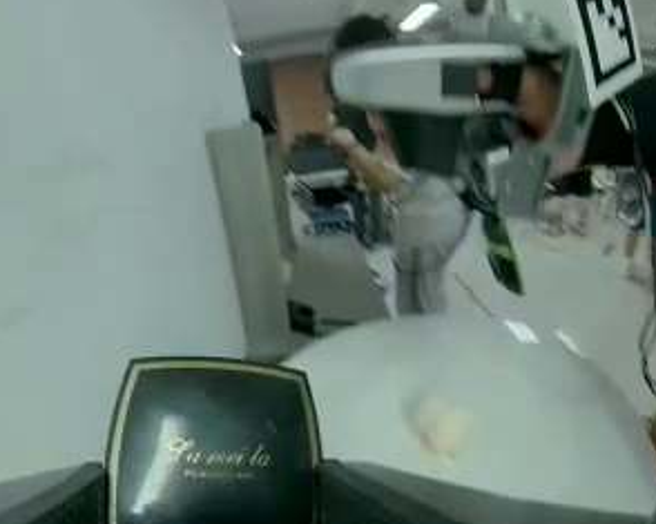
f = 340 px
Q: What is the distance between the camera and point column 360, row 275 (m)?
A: 1.386 m
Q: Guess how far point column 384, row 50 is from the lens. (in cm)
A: 17.2 cm
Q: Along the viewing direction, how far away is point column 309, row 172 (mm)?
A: 3285 mm
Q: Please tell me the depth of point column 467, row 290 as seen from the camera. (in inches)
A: 99.5 in
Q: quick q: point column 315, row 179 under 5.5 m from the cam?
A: yes
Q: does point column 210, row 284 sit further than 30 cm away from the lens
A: yes
